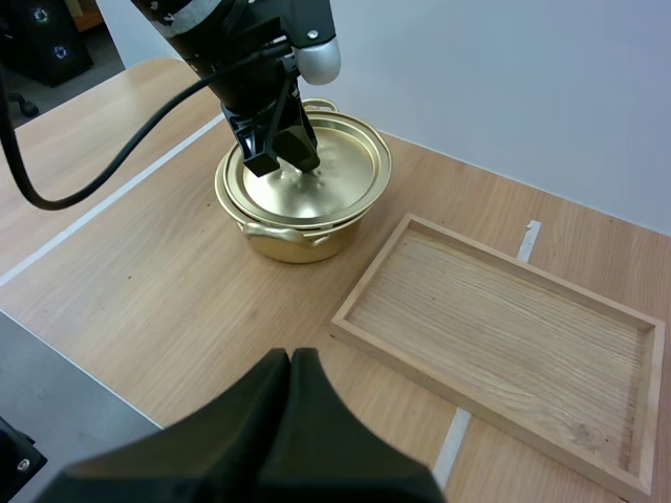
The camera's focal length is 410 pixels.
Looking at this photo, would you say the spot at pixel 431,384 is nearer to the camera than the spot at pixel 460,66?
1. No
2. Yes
2. Yes
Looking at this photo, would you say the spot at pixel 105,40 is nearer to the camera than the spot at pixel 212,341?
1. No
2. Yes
1. No
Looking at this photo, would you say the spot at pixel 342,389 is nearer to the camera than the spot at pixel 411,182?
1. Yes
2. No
1. Yes
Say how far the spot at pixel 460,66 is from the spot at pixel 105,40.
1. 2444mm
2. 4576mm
1. 2444mm
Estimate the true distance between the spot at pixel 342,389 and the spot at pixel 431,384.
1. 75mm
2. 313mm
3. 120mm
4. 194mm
1. 75mm
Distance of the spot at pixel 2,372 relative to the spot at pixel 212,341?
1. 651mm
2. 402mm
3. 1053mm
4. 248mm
3. 1053mm
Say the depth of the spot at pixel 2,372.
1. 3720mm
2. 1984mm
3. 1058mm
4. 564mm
3. 1058mm
